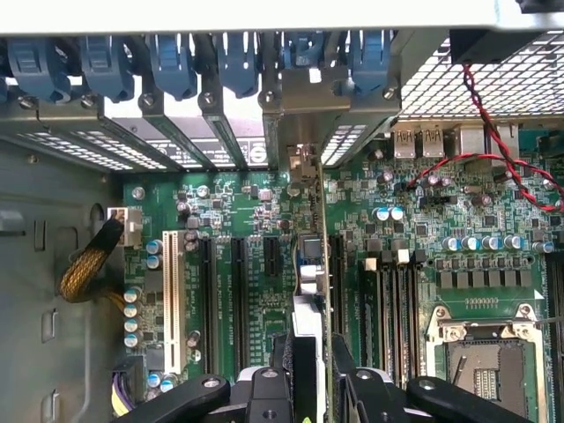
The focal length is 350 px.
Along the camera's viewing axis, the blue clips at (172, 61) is 4.0 in out.
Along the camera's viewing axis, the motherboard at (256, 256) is 8.8 in out.
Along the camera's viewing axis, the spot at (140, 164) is 7.8 in out.
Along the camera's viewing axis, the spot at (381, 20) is 3.0 in out.
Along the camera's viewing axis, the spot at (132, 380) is 8.0 in out.
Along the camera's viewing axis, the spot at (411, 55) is 4.7 in out.
